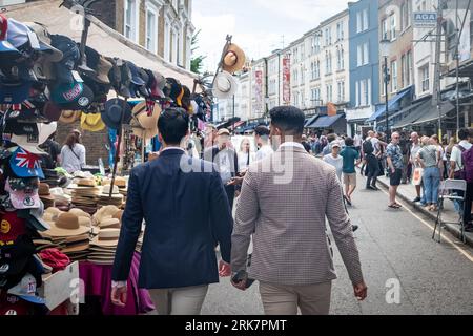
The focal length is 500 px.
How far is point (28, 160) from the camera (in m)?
3.674
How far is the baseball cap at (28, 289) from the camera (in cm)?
367.8
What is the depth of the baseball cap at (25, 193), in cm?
365.4
